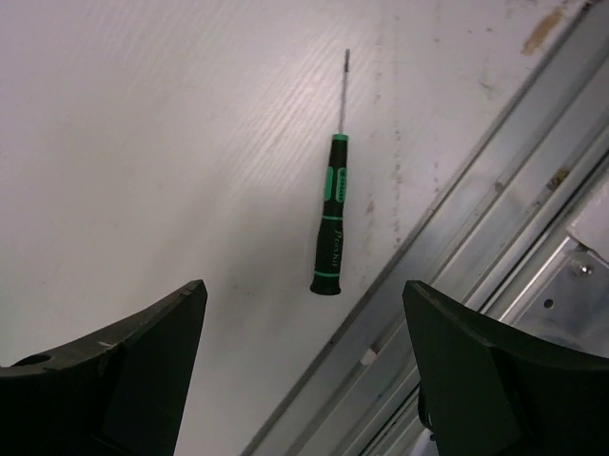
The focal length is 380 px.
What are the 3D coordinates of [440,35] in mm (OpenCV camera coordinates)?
(76, -113, 215)

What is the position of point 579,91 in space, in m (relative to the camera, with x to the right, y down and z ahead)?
(0.162, -0.083, 0.222)

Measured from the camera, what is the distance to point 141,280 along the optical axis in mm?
242

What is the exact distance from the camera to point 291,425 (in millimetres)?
262

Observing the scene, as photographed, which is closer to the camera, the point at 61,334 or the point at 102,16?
the point at 102,16

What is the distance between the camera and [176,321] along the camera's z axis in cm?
11.6

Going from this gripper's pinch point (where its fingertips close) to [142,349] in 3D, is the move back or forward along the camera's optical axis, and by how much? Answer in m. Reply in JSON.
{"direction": "back", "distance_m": 0.056}

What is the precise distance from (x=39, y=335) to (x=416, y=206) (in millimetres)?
263

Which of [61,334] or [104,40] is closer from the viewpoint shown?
[104,40]

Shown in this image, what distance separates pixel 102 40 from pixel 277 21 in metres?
0.10

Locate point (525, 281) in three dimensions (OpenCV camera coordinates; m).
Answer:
(0.136, 0.032, 0.233)

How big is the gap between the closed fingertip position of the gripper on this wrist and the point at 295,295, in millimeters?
97

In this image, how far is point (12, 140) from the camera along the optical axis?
0.23 m

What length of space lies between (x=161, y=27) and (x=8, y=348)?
233mm

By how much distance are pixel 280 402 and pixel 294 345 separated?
1.74 inches

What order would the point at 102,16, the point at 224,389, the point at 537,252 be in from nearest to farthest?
the point at 102,16 → the point at 537,252 → the point at 224,389

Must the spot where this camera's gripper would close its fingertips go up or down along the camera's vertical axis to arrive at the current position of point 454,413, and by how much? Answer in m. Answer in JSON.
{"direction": "down", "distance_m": 0.026}

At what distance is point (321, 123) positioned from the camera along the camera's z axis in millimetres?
224

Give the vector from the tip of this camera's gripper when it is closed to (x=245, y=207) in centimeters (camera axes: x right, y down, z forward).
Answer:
(-3.8, -3.8, 8.5)

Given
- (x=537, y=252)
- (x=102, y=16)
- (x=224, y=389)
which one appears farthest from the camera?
(x=224, y=389)

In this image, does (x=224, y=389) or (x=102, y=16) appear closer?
(x=102, y=16)

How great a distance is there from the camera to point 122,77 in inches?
8.63

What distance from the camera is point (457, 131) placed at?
225 millimetres

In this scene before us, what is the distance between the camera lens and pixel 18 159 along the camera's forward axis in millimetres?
228

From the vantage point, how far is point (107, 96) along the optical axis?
0.22 metres

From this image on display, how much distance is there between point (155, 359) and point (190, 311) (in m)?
0.03

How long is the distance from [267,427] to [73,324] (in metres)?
0.15
